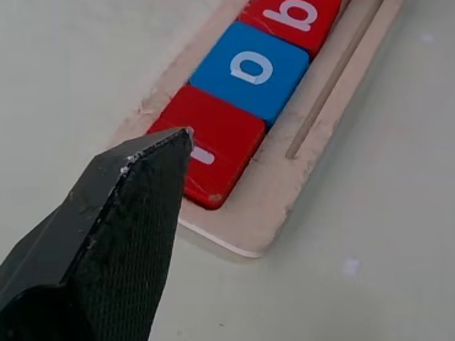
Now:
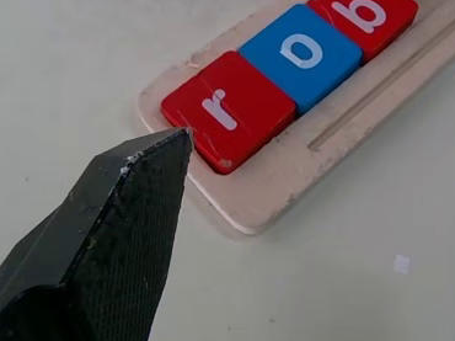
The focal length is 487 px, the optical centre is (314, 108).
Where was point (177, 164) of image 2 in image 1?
on the gripper
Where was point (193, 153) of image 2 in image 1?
hidden
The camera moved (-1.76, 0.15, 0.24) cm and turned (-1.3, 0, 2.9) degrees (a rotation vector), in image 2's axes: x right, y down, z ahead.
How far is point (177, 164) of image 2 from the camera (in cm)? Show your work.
Same point in image 1: it moves with the camera, so can't triangulate
Depth ≈ 9.3 cm
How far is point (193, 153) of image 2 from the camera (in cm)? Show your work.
Same point in image 1: hidden, so can't triangulate
Depth ≈ 14.6 cm
